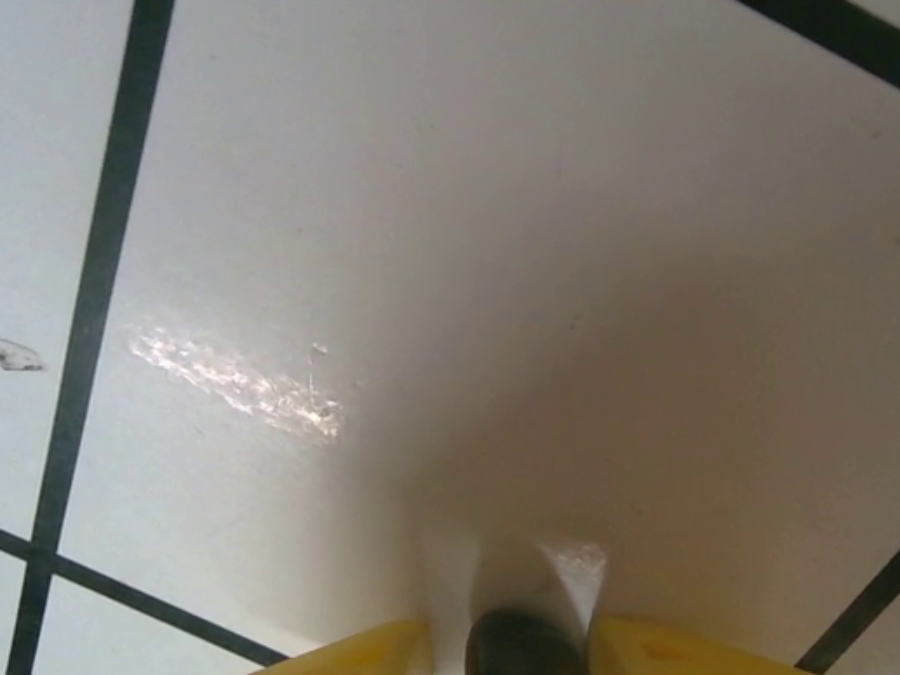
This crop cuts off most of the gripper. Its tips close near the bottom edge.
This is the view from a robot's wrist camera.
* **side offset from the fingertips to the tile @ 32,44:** 4.9 cm left
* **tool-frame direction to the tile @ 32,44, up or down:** up
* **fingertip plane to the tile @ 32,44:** 0.9 cm
